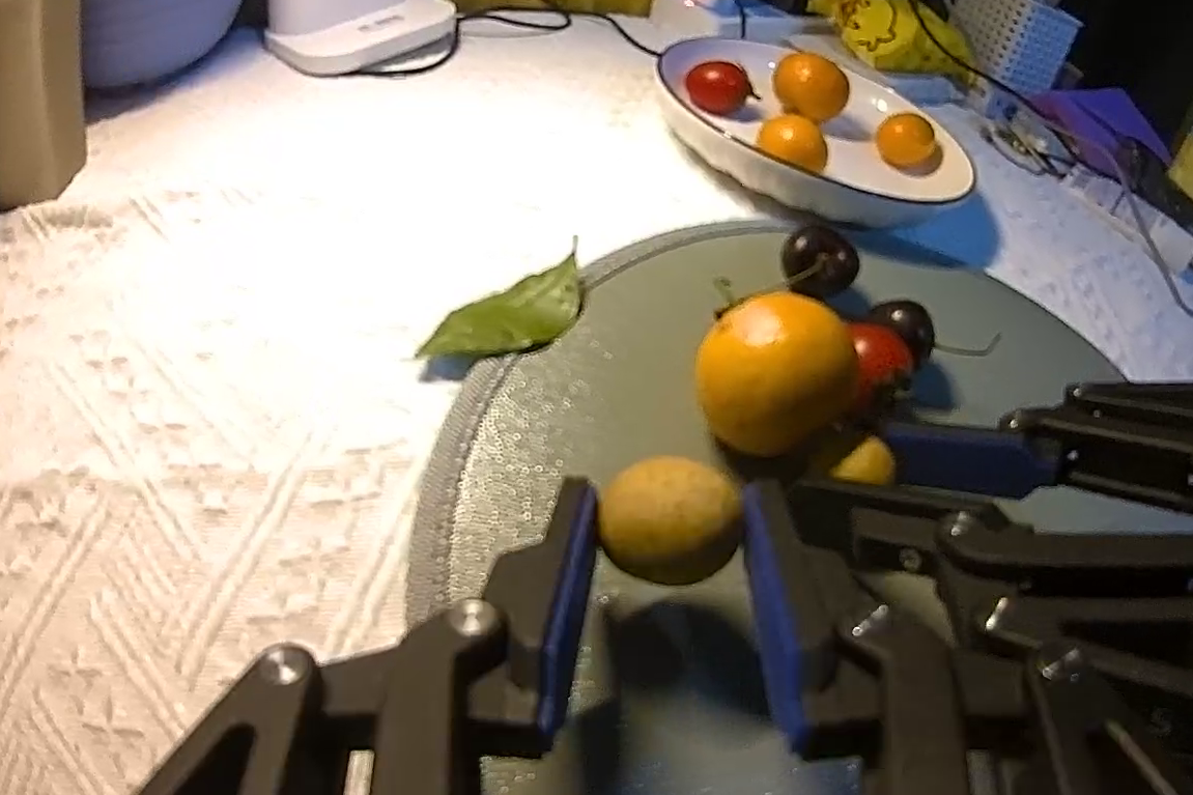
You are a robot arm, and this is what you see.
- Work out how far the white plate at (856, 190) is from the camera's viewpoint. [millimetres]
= 246
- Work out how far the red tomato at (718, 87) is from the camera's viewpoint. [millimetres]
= 309
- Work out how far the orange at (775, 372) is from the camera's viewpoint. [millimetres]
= 146
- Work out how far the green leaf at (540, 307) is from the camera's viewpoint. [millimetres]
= 191
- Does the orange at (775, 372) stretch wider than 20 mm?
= yes
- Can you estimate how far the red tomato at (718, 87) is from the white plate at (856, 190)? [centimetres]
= 10.7
